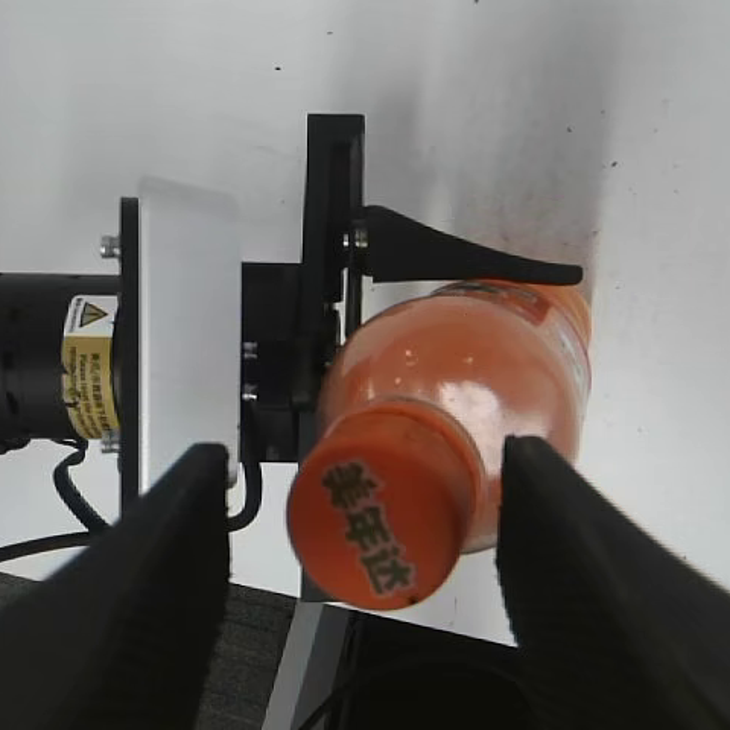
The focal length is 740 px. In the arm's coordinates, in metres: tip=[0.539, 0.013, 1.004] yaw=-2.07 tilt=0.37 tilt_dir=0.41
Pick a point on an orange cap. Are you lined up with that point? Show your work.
Orange cap: at (380, 501)
Spot straight below the gripper: (365, 494)
Gap right in the image ~ 0.005 m
Gap up in the image ~ 0.002 m
Image right, in the arm's axes = (cos(yaw), sin(yaw)) = (cos(-2.07), sin(-2.07)) = (-0.479, -0.878)
Image up, in the arm's axes = (-sin(yaw), cos(yaw)) = (0.878, -0.479)
Move = gap right * image right + gap up * image up = 0.005 * (-0.479, -0.878) + 0.002 * (0.878, -0.479) = (-0.001, -0.005) m
New position = tip + move = (0.539, 0.013) + (-0.001, -0.005) = (0.538, 0.008) m
Length of the move = sqrt((-0.001)**2 + (-0.005)**2) = 0.005 m
Lined up (within 0.02 m)? 0.005 < 0.02, so yes
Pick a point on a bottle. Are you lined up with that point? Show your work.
Bottle: at (476, 364)
Spot straight below the gripper: (365, 494)
Gap right in the image ~ 0.013 m
Gap up in the image ~ 0.014 m
Image right, in the arm's axes = (cos(yaw), sin(yaw)) = (cos(-2.07), sin(-2.07)) = (-0.479, -0.878)
Image up, in the arm's axes = (-sin(yaw), cos(yaw)) = (0.878, -0.479)
Move = gap right * image right + gap up * image up = 0.013 * (-0.479, -0.878) + 0.014 * (0.878, -0.479) = (0.006, -0.018) m
New position = tip + move = (0.539, 0.013) + (0.006, -0.018) = (0.545, -0.005) m
Length of the move = sqrt(0.006**2 + (-0.018)**2) = 0.019 m
Lined up (within 0.02 m)? 0.019 < 0.02, so yes
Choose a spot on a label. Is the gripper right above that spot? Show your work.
Label: at (90, 320)
Spot straight below the gripper: (365, 494)
Gap right in the image ~ -0.110 m
Gap up in the image ~ 0.008 m
Image right, in the arm's axes = (cos(yaw), sin(yaw)) = (cos(-2.07), sin(-2.07)) = (-0.479, -0.878)
Image up, in the arm's axes = (-sin(yaw), cos(yaw)) = (0.878, -0.479)
Move = gap right * image right + gap up * image up = -0.110 * (-0.479, -0.878) + 0.008 * (0.878, -0.479) = (0.060, 0.093) m
New position = tip + move = (0.539, 0.013) + (0.060, 0.093) = (0.599, 0.106) m
Length of the move = sqrt(0.060**2 + 0.093**2) = 0.111 m
Lined up (within 0.02 m)? 0.111 >= 0.02, so no
